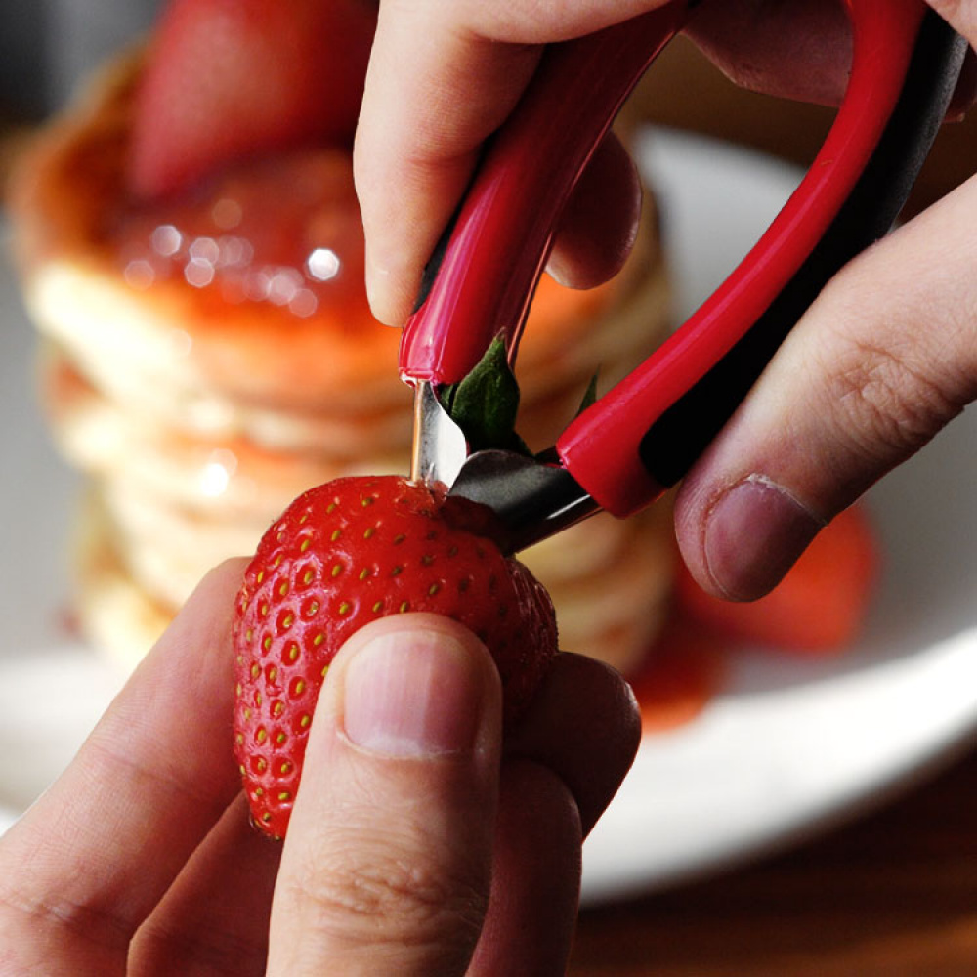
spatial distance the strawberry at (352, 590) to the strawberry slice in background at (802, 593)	17 centimeters
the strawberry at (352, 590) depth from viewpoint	20 centimeters
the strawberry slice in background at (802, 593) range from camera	36 centimeters
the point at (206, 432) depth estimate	33 centimeters
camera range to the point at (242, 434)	33 centimeters
